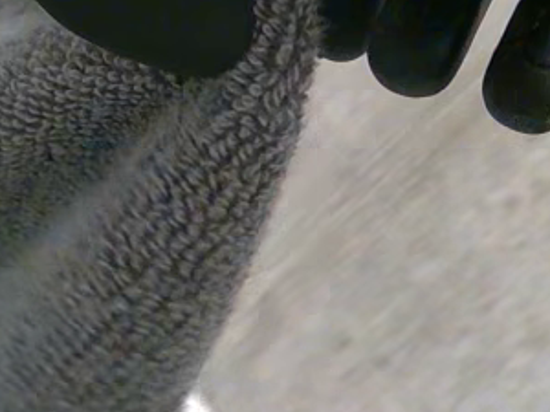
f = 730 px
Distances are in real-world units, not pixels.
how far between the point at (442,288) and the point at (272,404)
198mm

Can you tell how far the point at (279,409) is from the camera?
715mm

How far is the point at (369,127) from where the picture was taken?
718mm

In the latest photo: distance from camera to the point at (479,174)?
668mm

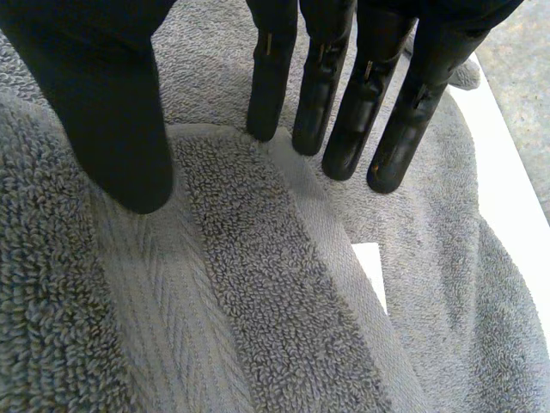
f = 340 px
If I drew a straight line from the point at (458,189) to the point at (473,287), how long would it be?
73mm

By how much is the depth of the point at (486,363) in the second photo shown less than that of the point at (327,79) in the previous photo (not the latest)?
554mm

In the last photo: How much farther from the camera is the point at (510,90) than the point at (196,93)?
401mm

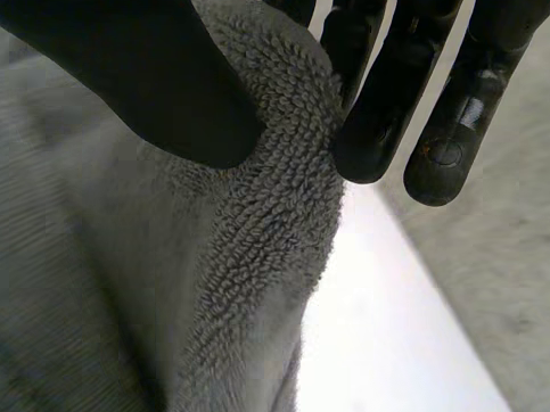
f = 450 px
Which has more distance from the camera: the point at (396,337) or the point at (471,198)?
the point at (471,198)

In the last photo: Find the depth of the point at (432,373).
485mm

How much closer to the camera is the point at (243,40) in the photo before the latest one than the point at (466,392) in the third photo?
334mm

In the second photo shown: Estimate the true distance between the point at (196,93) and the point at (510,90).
608mm

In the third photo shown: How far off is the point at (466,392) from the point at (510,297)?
157mm

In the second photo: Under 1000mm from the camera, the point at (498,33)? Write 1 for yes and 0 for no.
1

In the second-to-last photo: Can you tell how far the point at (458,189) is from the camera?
250mm

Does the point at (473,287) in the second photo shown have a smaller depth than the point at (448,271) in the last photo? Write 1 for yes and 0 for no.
1

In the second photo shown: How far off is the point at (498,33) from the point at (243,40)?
624mm

